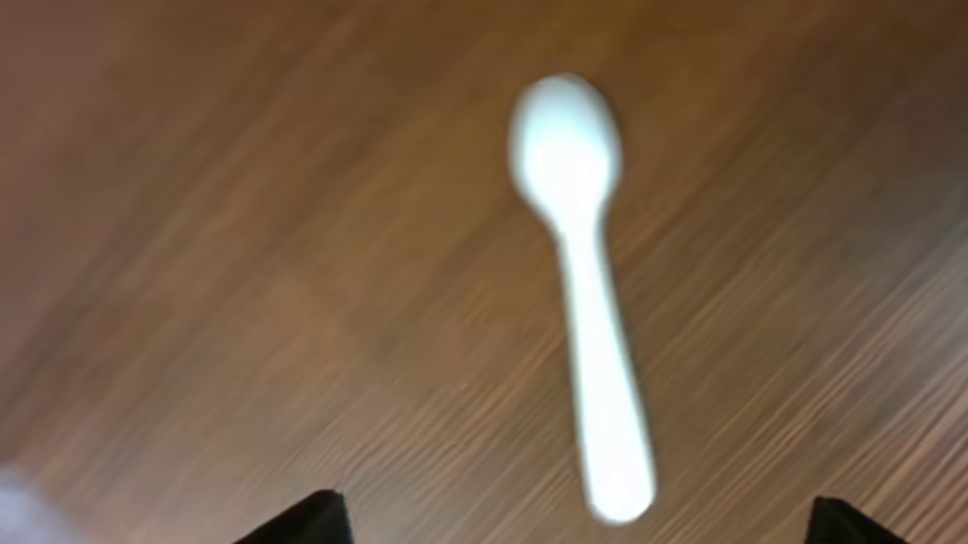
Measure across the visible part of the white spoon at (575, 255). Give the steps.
Physical span ≈ 15.7 cm
Opposite edges: (557, 75), (603, 518)
Apparent span = √((603 − 557)² + (518 − 75)²) = 445 px
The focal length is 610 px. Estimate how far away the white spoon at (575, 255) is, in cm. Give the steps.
Depth = focal length × physical span ÷ apparent span = 610 × 15.7 ÷ 445 = 21.5 cm
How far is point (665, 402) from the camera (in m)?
0.214
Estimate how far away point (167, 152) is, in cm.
22.6
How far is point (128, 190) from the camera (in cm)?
22.7
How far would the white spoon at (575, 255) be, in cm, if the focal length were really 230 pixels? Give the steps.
Depth = focal length × physical span ÷ apparent span = 230 × 15.7 ÷ 445 = 8.1 cm
